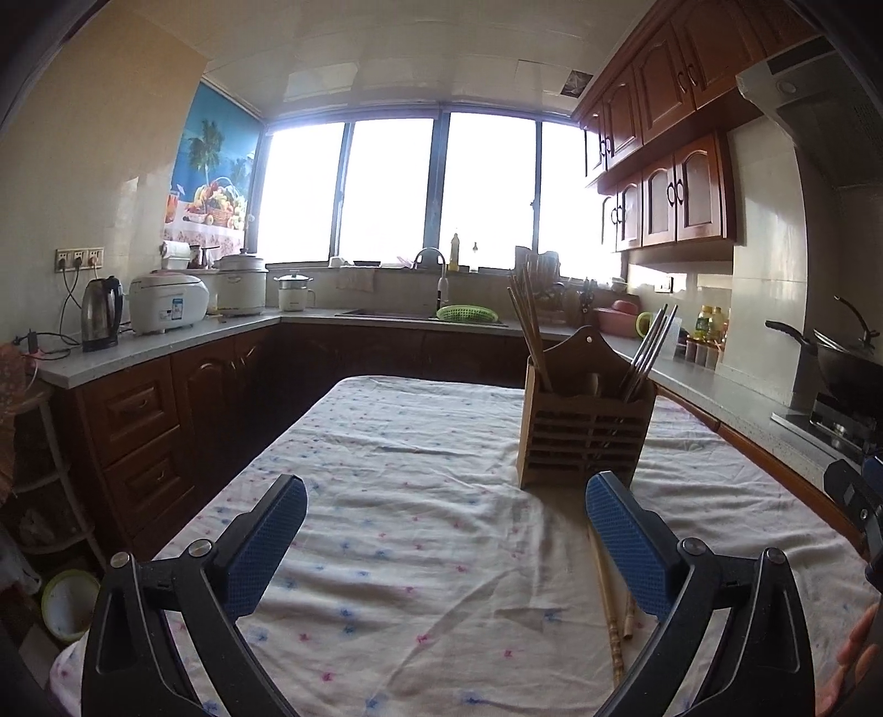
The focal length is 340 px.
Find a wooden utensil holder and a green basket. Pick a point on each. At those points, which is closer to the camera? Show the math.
Wooden utensil holder: at (578, 437), depth ~ 35.0 cm
Green basket: at (467, 315), depth ~ 154.9 cm
Depths: 35.0 < 154.9
Closer to the camera: wooden utensil holder
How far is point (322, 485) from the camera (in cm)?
34.3
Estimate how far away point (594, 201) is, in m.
1.866
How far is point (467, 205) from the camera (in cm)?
199.6
